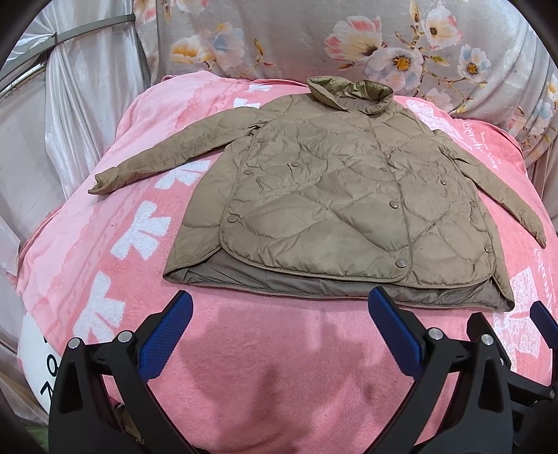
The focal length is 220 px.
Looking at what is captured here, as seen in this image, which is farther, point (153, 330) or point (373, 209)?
point (373, 209)

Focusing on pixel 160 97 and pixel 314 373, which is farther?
pixel 160 97

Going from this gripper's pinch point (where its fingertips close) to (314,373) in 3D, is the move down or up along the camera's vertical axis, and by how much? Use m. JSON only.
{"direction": "down", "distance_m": 0.108}

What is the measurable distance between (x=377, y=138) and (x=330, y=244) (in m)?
0.326

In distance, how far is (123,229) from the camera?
0.292m

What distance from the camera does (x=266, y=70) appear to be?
62.5 centimetres

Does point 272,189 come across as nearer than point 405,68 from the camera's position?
Yes

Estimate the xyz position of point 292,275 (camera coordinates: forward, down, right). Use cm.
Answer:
(21.0, 4.9, 1.4)

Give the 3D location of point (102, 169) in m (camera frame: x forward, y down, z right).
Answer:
(0.417, -0.151, -0.474)

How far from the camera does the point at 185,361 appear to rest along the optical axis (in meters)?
0.179

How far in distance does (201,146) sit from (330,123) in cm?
28.2

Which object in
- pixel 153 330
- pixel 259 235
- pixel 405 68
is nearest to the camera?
pixel 153 330

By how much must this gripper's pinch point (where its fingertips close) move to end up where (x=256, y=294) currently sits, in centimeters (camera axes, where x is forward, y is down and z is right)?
(9.7, 4.0, -2.4)

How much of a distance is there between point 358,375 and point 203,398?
0.158m

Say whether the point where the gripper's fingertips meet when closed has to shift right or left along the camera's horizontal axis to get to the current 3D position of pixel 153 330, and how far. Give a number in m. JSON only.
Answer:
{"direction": "left", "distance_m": 0.051}

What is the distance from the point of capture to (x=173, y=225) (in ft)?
0.966

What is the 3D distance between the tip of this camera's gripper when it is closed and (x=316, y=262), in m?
0.083

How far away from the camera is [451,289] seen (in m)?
0.184

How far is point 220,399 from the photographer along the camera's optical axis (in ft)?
0.510

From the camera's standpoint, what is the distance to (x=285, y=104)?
1.615ft

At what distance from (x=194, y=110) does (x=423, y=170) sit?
607mm

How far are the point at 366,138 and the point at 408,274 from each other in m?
0.302

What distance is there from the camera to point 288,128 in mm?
408

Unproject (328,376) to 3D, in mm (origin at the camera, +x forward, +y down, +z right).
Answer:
(169, 147, 49)

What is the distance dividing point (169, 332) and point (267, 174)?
0.280m

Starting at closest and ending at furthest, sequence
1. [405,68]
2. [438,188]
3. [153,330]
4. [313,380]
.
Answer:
[153,330] < [313,380] < [438,188] < [405,68]

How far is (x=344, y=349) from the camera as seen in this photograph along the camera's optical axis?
185mm
